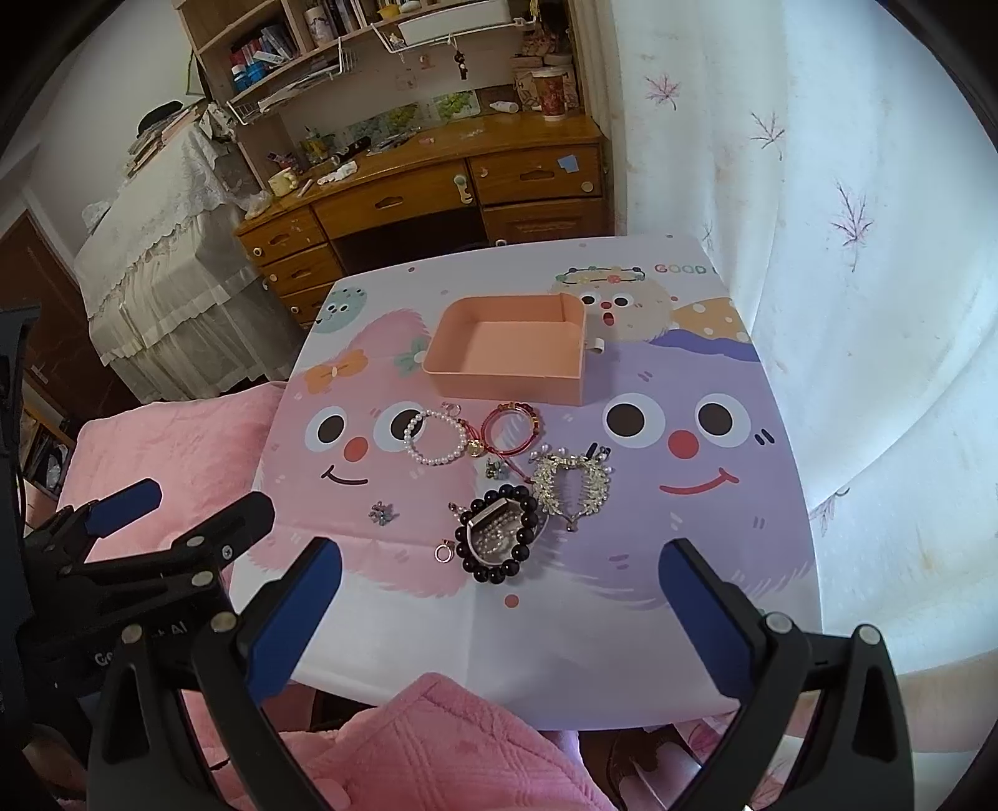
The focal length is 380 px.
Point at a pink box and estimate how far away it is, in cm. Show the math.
Location: (493, 347)
Opposite edges: (430, 343), (584, 350)
Size in pixels = sqrt((584 - 430)^2 + (350 - 343)^2) = 154 px
Physical size: about 18.4 cm
Depth = focal length * physical size / size in pixels = 380 * 18.4 / 154 = 45.4 cm
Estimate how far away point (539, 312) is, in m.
0.468
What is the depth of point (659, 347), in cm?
42.7
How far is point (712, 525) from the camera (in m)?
0.311
